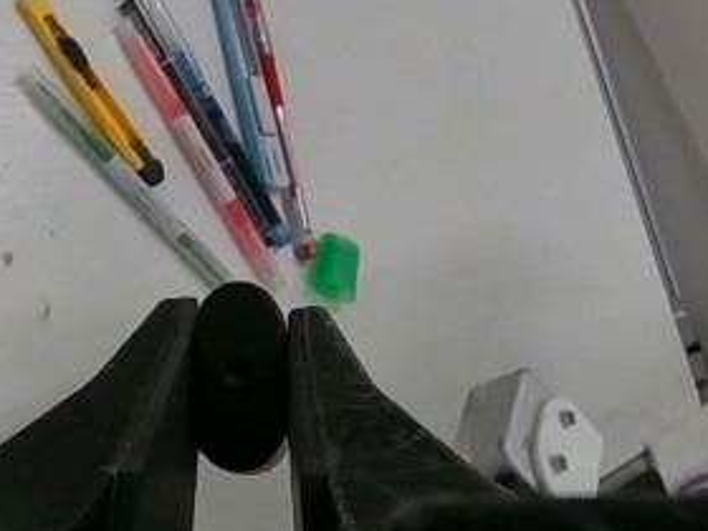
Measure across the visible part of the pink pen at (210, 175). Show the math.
True size ≈ 15.2 cm
Edge pixels: (120, 23), (278, 288)
Size in pixels = √((278 − 120)² + (288 − 23)²) = 309 px
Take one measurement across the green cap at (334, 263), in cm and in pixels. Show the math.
True size ≈ 3.5 cm
Edge pixels: (330, 302), (338, 237)
Size in pixels = √((338 − 330)² + (302 − 237)²) = 65 px
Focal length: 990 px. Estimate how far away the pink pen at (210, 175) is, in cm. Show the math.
Distance = focal length × true size / size in pixels = 990 × 15.2 / 309 = 48.7 cm
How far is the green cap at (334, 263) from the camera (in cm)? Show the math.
Distance = focal length × true size / size in pixels = 990 × 3.5 / 65 = 53.3 cm
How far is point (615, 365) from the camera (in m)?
0.720
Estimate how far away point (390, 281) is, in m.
0.568
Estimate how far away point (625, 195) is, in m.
0.804
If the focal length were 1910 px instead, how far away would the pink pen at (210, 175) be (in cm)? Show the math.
Distance = focal length × true size / size in pixels = 1910 × 15.2 / 309 = 94.0 cm
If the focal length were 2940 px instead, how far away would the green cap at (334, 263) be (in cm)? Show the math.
Distance = focal length × true size / size in pixels = 2940 × 3.5 / 65 = 158.3 cm
